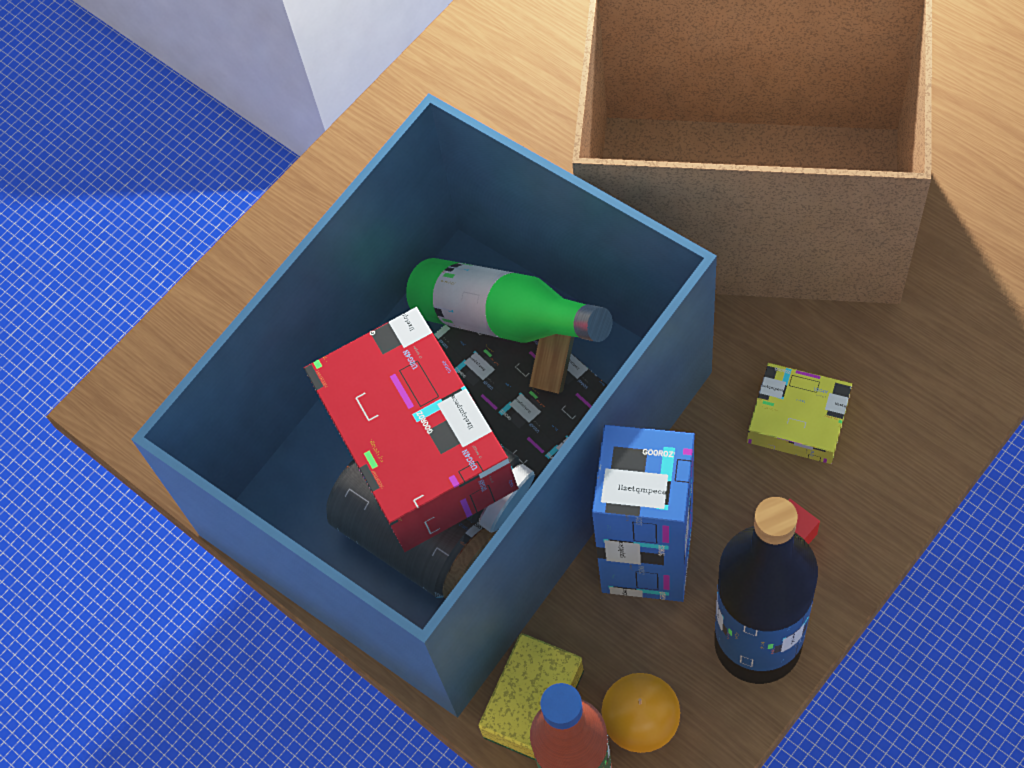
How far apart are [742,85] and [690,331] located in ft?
1.06

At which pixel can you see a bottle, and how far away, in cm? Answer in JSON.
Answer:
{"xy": [568, 731], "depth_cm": 126.9}

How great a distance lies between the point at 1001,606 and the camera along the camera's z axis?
2.29 meters

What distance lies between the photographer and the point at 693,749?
1460mm

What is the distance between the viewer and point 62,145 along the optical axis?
9.004ft

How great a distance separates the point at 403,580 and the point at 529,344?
9.87 inches

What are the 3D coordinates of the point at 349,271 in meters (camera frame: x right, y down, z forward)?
(-0.146, -0.101, 1.544)

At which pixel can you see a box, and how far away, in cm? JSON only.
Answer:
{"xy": [412, 429], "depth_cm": 138.3}

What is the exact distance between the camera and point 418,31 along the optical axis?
2578mm

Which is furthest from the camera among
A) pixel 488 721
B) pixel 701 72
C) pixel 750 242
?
pixel 701 72

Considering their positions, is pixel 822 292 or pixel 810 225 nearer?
pixel 810 225

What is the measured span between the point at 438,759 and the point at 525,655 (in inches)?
33.32

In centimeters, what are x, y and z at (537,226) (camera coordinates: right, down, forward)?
(2.3, -14.4, 157.3)

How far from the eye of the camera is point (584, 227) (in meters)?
1.51

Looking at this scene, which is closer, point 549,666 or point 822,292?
point 549,666

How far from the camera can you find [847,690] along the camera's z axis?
2.26 m

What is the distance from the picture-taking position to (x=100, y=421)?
64.72 inches

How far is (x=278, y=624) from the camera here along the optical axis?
236.4 cm

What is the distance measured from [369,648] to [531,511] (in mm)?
234
